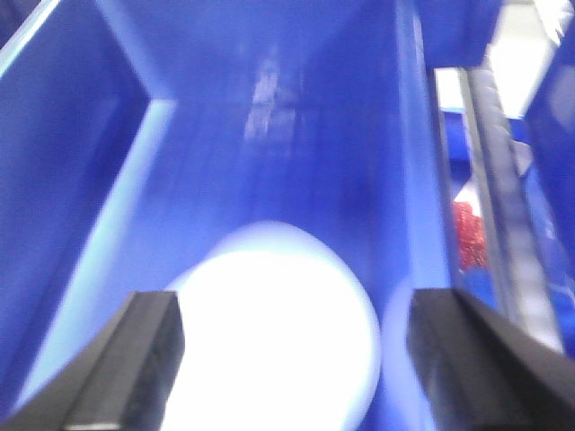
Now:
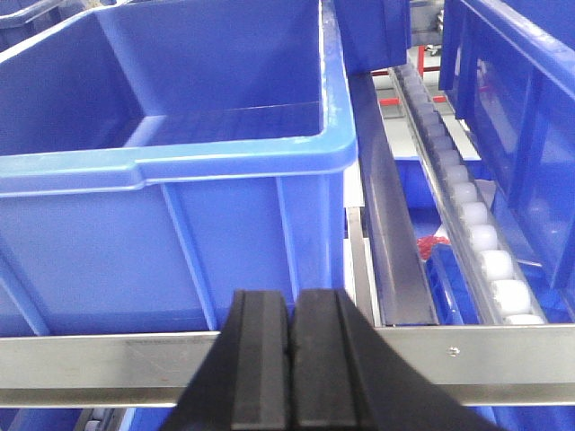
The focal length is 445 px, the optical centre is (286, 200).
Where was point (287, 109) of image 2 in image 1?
[324, 116]
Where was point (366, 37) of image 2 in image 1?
[437, 32]
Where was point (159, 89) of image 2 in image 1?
[169, 72]
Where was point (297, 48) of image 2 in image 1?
[348, 47]
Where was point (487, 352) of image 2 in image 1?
out of view
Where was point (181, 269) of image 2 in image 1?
out of view
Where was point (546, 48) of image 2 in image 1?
out of view
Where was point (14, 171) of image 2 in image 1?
out of view
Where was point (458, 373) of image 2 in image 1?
out of view
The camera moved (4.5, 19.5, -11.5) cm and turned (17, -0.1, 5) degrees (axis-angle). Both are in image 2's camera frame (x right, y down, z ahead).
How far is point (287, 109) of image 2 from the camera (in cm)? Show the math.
Same point in image 1: (324, 116)
Lens distortion: small
Without the rotation = (324, 116) rotated by (-17, 0.1, -5) degrees = (323, 246)
Parallax in y = 246 - 109 = 137 px
Pixels from centre = 246 - 200 = 46 px
Depth = (focal length × move down - pixels from centre × move ahead) / parallax = (445 × 19.5 - 46 × (-11.5)) / 137 = (8677.5 - (-529)) / 137 = 9206.5 / 137 = 67.2 cm
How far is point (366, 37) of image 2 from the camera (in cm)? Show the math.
Same point in image 1: (437, 32)
Lens distortion: small
Without the rotation = (437, 32) rotated by (-17, 0.1, -5) degrees = (419, 160)
Parallax in y = 160 - 37 = 123 px
Pixels from centre = 160 - 200 = -40 px
Depth = (focal length × move down - pixels from centre × move ahead) / parallax = (445 × 19.5 - (-40) × (-11.5)) / 123 = (8677.5 - 460) / 123 = 8217.5 / 123 = 66.8 cm
